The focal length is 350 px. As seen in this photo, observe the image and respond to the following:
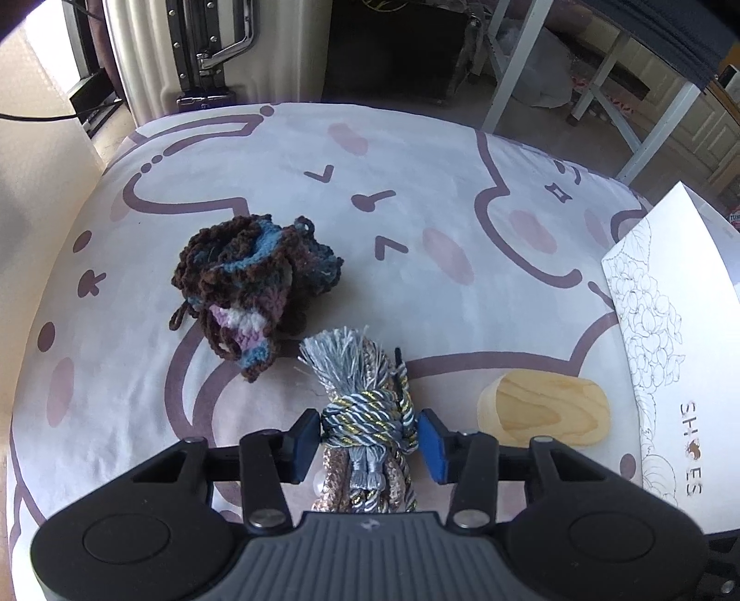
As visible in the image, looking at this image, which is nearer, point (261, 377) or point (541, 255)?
point (261, 377)

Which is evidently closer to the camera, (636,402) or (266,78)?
(636,402)

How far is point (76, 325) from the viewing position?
0.180 metres

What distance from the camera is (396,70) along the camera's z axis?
535 mm

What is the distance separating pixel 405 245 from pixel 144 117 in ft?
1.196

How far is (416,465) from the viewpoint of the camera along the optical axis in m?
0.173

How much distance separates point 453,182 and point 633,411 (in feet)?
0.791

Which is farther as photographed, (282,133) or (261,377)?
(282,133)

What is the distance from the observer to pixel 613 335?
0.233m

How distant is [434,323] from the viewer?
211 mm

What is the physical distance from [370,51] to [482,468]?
2.358 feet

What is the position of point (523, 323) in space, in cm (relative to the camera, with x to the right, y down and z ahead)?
(10.7, -1.0, 22.2)

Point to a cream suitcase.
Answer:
[208, 51]

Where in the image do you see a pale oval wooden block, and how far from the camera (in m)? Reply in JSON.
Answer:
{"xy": [545, 412], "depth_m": 0.174}

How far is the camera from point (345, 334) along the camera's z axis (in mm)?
158

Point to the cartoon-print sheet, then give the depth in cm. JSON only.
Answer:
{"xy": [416, 286], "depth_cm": 22.0}

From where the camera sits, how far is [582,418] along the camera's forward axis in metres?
0.175

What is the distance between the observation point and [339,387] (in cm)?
14.8

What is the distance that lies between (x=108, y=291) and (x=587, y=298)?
36.9cm

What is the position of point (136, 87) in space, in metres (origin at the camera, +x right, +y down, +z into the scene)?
(-0.265, -0.286, 0.246)
